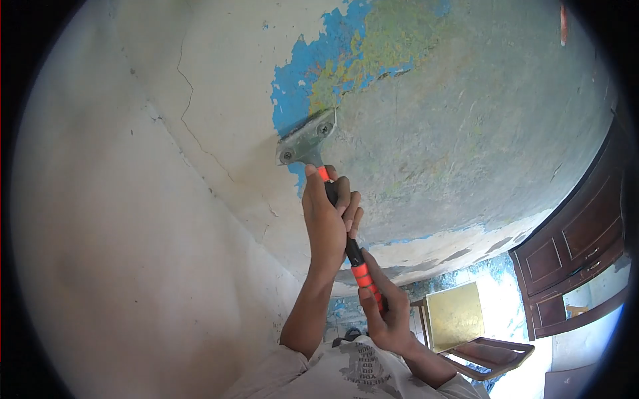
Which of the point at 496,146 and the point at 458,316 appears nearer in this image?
the point at 496,146

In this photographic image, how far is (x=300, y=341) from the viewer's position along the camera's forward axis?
31.2cm

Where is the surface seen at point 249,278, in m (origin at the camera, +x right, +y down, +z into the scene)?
(-0.198, 0.189, 0.492)

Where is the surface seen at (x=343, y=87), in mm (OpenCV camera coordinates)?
(25, -153, 230)

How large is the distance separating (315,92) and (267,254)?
540mm

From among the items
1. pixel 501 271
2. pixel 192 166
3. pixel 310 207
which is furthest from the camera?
pixel 501 271

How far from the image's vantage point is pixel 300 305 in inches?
11.66

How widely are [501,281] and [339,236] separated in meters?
2.14

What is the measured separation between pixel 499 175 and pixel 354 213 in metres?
0.48

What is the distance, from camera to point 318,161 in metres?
0.26

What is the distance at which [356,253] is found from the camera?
26.2cm

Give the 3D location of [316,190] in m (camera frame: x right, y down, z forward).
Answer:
(-0.010, -0.020, 0.242)

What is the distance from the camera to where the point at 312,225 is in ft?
0.81

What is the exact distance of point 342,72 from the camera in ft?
0.70

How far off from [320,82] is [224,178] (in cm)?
23.7

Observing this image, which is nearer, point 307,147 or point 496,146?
point 307,147

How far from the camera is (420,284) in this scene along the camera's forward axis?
4.871 feet

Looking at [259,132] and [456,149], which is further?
[456,149]

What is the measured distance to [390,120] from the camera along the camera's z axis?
0.908 ft

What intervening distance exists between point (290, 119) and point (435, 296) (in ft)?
4.08

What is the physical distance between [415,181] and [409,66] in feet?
0.83

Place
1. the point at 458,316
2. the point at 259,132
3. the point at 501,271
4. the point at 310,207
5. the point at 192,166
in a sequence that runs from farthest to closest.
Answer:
the point at 501,271, the point at 458,316, the point at 192,166, the point at 259,132, the point at 310,207

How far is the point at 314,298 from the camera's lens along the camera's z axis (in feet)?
0.91
